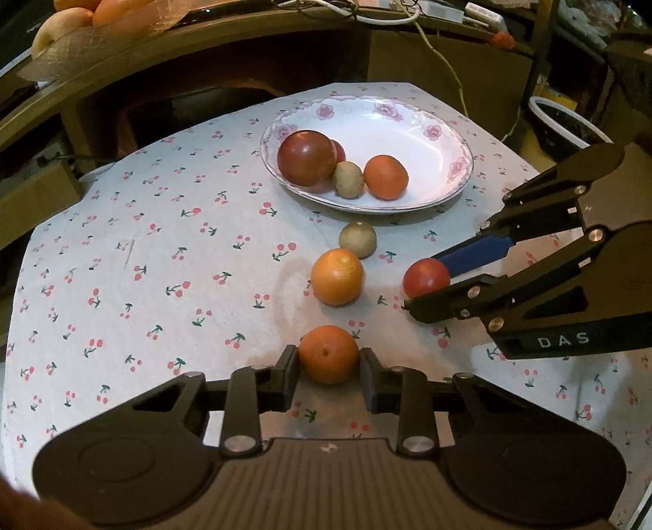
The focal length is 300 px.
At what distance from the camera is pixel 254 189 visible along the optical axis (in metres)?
0.251

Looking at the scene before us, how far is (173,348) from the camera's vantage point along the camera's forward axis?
0.170m

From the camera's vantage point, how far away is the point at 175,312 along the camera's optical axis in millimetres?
185

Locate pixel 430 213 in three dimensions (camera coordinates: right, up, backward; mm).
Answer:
(83, 56, -234)

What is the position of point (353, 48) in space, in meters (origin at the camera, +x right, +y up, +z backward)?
(0.038, 0.356, -0.361)

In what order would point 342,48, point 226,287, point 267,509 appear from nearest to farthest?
point 267,509 → point 226,287 → point 342,48

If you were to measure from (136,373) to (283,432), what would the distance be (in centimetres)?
10.1

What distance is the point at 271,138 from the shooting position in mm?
245

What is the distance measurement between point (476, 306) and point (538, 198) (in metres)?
0.082

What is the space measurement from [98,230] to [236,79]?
0.266 metres

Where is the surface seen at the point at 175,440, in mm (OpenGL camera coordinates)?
(-34, -35, -54)

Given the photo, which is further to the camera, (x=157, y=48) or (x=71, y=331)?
(x=157, y=48)

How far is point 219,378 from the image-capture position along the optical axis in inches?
6.40

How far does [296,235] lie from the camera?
22.2 centimetres

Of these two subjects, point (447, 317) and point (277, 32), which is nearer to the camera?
point (447, 317)

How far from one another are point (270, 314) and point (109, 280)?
5.48 inches

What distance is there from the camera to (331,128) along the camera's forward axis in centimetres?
28.6

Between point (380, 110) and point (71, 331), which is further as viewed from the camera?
point (380, 110)

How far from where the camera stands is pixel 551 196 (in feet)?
0.404

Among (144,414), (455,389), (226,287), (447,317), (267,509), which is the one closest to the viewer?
(267,509)

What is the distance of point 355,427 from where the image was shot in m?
0.150

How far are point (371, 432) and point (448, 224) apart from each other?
168mm

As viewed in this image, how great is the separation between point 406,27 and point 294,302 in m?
0.435
